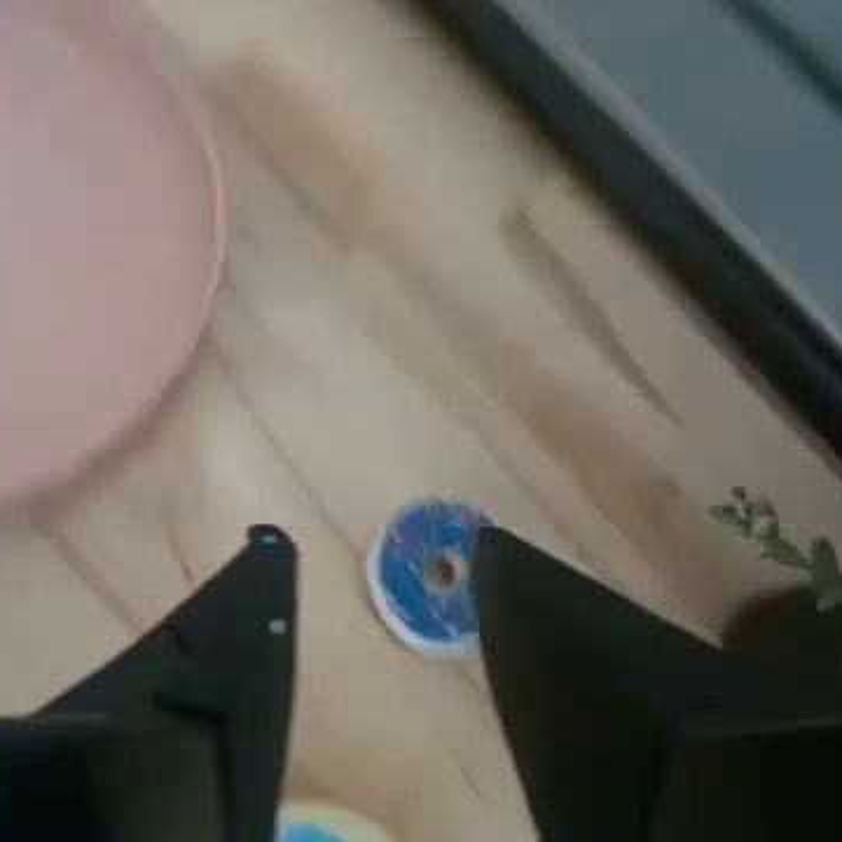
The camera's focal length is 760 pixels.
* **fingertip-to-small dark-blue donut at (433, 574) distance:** 0.15 meters
